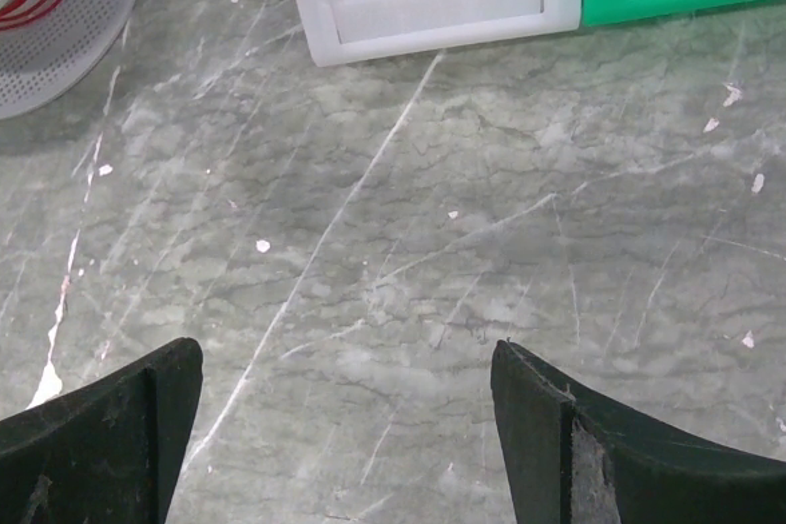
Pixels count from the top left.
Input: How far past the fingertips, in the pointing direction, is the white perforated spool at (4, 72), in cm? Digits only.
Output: 25.1
